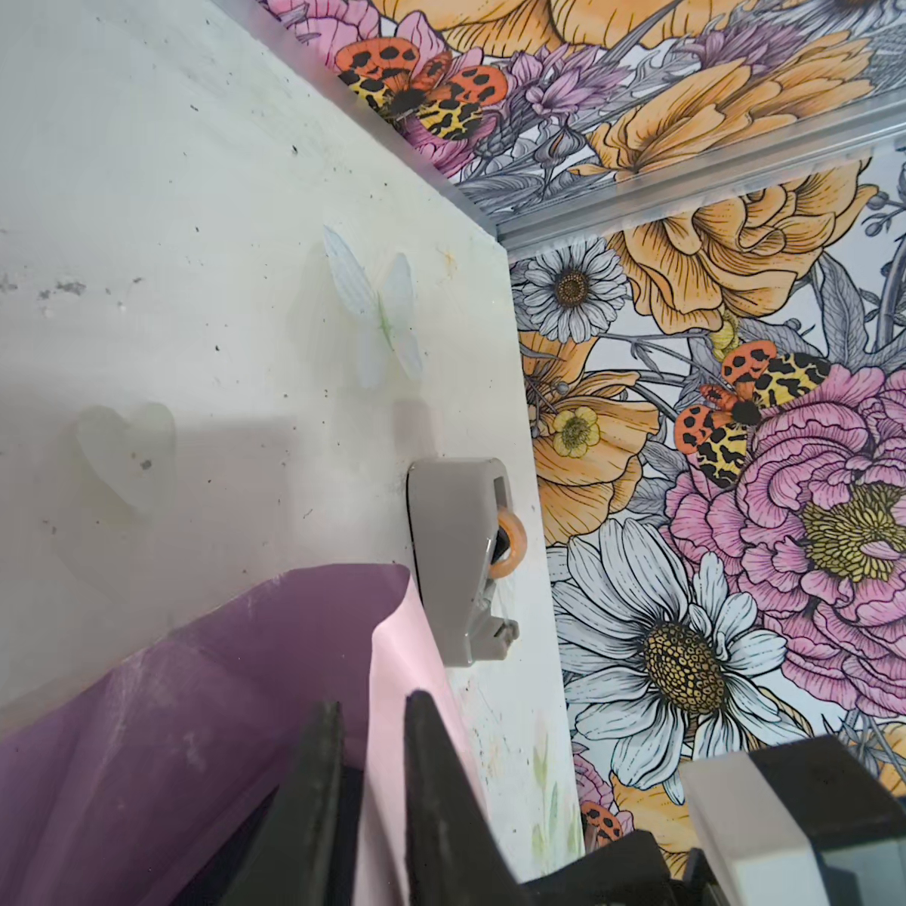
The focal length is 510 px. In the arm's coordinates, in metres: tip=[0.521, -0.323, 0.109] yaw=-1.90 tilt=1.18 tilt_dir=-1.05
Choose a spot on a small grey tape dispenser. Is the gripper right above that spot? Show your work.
Small grey tape dispenser: pixel (447, 550)
Where the gripper would land: (87, 691)
Gap right in the picture: about 0.197 m
Gap up in the picture: about 0.049 m
Picture right, in the arm's axes = (cos(yaw), sin(yaw)) = (cos(-1.90), sin(-1.90)) = (-0.323, -0.946)
Picture up, in the arm's axes = (-sin(yaw), cos(yaw)) = (0.946, -0.323)
Move = gap right * picture right + gap up * picture up = 0.197 * (-0.323, -0.946) + 0.049 * (0.946, -0.323) = (-0.017, -0.202) m
Goal = tip + move = (0.521, -0.323) + (-0.017, -0.202) = (0.504, -0.525) m
Length of the move = sqrt((-0.017)^2 + (-0.202)^2) = 0.203 m
Lined up (within 0.02 m)? 0.203 >= 0.02, so no
